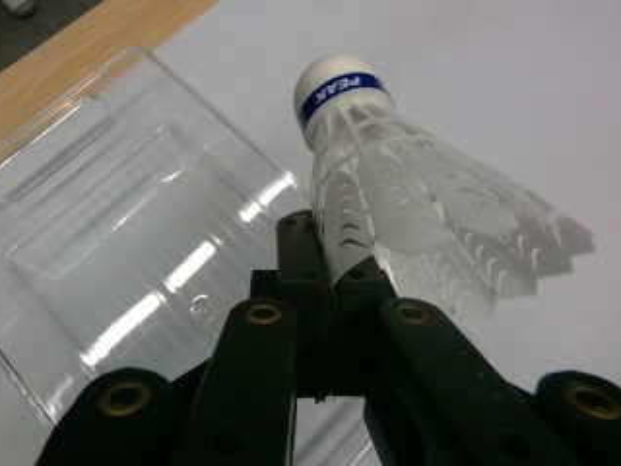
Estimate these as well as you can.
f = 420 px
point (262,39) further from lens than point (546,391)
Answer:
Yep
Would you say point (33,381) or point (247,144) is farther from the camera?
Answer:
Point (247,144), it's more distant.
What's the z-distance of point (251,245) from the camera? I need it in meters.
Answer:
Maybe 0.280m.
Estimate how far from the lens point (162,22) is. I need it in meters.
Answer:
0.359m or so.
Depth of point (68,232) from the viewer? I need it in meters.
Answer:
It's 0.274m away.
